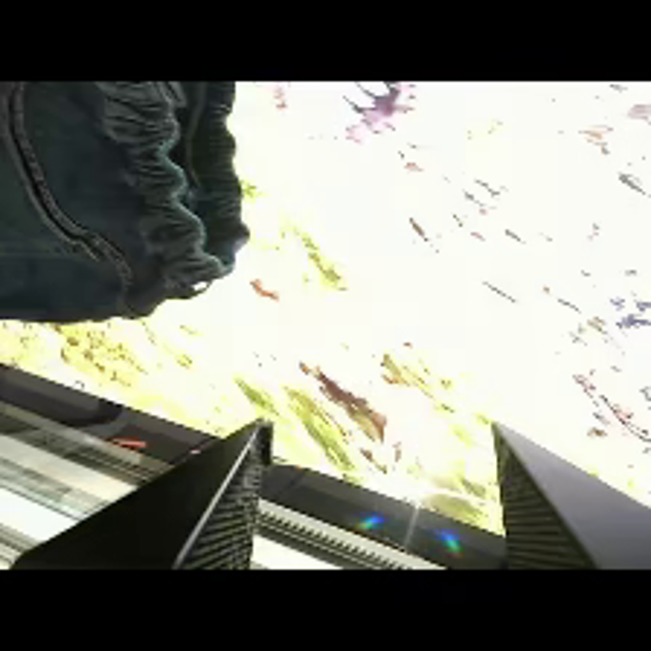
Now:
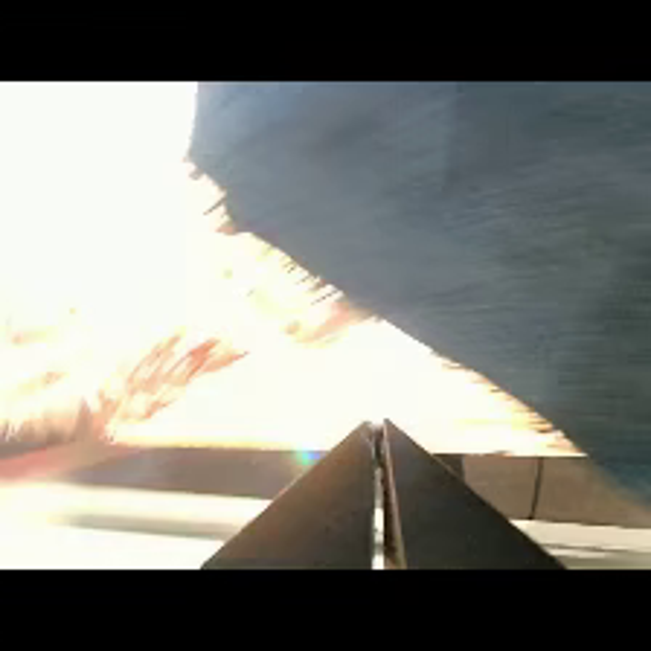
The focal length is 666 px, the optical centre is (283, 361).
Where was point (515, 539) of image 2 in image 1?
on the gripper
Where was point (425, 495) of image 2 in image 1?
on the gripper
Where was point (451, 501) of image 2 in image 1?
on the gripper
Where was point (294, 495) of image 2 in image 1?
on the gripper
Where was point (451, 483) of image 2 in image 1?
on the gripper
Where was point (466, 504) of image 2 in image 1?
on the gripper
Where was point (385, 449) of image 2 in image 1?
on the gripper
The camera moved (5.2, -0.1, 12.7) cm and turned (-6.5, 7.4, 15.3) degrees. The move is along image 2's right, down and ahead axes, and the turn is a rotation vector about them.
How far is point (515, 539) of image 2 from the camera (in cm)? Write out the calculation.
Same point in image 1: it moves with the camera, so can't triangulate
Depth by eye ≈ 10.4 cm
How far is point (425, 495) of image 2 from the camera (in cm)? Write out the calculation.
Same point in image 1: it moves with the camera, so can't triangulate
Depth by eye ≈ 12.1 cm
